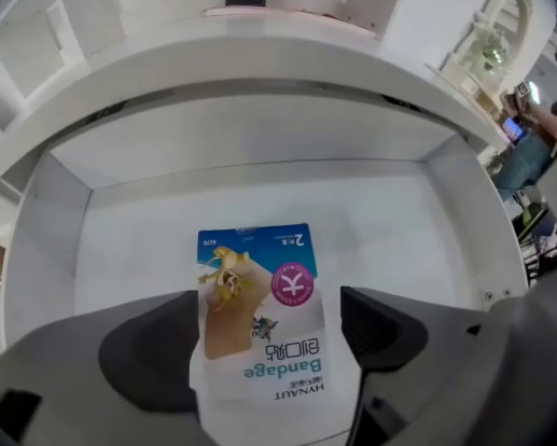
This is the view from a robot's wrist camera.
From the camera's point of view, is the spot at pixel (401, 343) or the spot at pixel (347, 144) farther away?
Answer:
Looks like the spot at pixel (347, 144).
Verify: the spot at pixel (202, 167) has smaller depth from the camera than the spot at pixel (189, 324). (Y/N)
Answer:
N
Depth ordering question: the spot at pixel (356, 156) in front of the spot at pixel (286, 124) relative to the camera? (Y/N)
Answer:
N
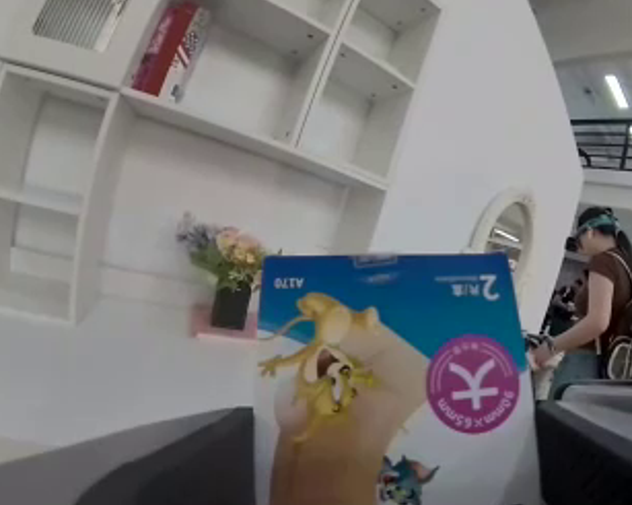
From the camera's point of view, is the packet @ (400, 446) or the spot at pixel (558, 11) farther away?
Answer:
Looks like the spot at pixel (558, 11).
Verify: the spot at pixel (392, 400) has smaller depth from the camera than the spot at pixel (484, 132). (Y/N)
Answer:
Y
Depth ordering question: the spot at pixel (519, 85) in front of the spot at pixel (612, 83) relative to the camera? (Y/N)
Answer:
Y
